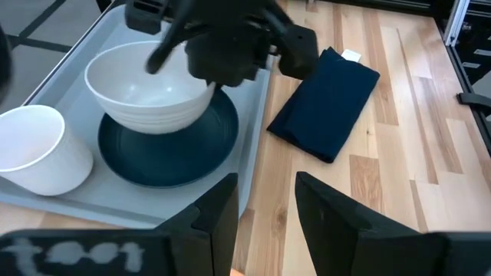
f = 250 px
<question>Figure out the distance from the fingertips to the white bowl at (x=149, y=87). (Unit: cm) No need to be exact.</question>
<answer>28 cm</answer>
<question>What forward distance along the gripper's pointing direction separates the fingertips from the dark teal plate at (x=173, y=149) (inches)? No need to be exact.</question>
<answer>9 in</answer>
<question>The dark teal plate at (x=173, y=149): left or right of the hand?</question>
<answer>Left</answer>
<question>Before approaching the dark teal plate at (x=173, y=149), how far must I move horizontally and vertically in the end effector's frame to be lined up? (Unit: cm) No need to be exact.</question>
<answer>Left by 12 cm / down by 8 cm</answer>
